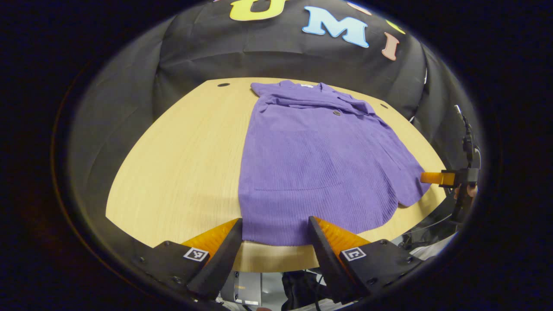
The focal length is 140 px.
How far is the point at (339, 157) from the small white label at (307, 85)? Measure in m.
Just about 0.466 metres.
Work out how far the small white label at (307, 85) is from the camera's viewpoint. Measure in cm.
The camera is 52.8 centimetres from the small white label at (307, 85).
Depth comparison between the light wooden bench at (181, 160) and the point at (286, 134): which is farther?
The point at (286, 134), I'd say.
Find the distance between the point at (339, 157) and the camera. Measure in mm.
That's 248 millimetres.
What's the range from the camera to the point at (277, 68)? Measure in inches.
About 23.2 inches.
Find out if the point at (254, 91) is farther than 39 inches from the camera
No
